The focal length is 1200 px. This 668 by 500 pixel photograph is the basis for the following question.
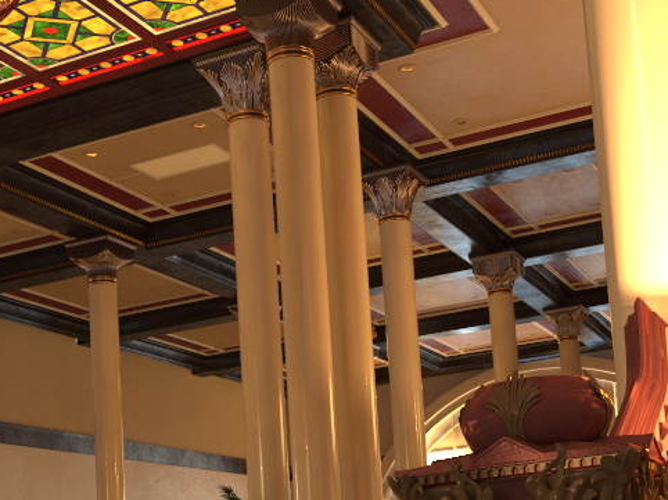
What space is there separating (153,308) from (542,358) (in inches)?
360

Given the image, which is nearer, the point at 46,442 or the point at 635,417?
the point at 635,417

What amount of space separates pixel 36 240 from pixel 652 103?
13.0m

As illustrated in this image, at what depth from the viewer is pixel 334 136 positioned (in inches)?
401

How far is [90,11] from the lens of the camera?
10475 mm

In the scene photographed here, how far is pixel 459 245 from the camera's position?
55.2 feet

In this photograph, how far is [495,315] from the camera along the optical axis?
56.3ft

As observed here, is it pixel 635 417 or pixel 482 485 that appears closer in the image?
pixel 482 485

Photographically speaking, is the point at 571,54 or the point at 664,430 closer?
the point at 664,430

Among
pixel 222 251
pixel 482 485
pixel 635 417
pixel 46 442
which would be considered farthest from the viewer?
pixel 46 442

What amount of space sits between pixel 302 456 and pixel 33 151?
208 inches

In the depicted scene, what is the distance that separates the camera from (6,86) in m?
11.6

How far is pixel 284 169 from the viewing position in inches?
368

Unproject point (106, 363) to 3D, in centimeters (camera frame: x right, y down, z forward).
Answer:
(-279, 140, 1485)

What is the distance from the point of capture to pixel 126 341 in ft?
68.3

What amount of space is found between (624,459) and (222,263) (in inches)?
617

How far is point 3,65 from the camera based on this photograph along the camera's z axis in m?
11.3

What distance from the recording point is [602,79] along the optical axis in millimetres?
4265

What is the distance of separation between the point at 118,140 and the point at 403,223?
322 centimetres

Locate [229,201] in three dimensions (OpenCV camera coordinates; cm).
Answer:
(-130, -57, 1525)

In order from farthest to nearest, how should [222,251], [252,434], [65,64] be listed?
[222,251] → [65,64] → [252,434]

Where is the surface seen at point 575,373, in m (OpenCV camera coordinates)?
(4.17, 2.11, 20.63)

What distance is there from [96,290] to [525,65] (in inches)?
238
